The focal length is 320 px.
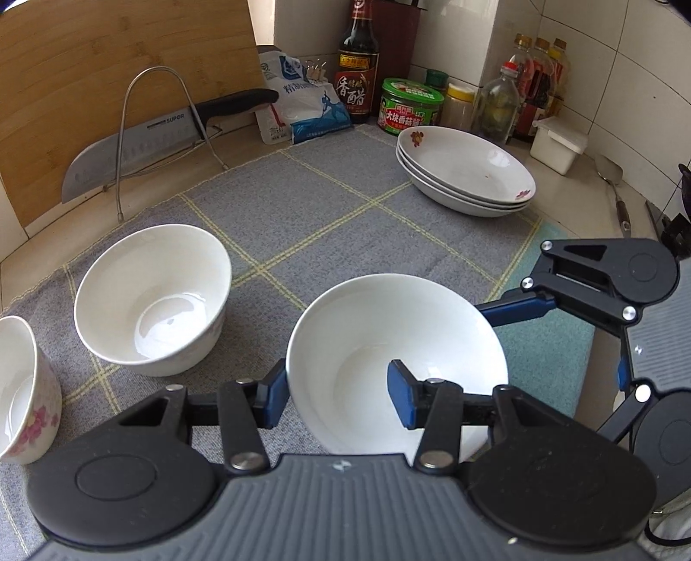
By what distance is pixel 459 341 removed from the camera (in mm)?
169

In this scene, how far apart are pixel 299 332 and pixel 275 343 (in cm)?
7.1

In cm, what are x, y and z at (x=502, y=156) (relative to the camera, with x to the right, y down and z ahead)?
(22.8, -18.8, 38.8)

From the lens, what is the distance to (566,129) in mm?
515

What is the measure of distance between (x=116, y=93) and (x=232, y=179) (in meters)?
0.181

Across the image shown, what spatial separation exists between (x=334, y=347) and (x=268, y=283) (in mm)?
104

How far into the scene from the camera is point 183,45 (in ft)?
0.871

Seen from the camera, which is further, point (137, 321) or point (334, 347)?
point (137, 321)

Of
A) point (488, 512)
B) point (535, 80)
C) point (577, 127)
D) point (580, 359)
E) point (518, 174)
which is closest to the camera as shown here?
point (488, 512)

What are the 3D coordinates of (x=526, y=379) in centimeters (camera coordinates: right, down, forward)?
(14.4, 7.0, 21.5)

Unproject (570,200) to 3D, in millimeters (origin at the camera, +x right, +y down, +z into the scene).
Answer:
(397, -155, 439)

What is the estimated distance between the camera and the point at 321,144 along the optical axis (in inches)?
16.73

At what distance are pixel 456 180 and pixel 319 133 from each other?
20.9cm

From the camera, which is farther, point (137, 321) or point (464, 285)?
point (464, 285)

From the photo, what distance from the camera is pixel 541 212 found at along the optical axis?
0.388 metres

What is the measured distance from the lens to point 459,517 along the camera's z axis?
41 millimetres

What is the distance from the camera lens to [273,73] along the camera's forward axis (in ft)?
1.272

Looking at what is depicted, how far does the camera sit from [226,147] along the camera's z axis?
41.0cm

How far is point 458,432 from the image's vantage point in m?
0.069

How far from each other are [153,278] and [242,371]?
0.099 m

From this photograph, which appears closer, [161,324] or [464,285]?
[161,324]

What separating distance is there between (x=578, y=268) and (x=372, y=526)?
0.165 meters

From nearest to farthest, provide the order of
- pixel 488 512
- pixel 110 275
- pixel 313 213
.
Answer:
pixel 488 512 → pixel 110 275 → pixel 313 213
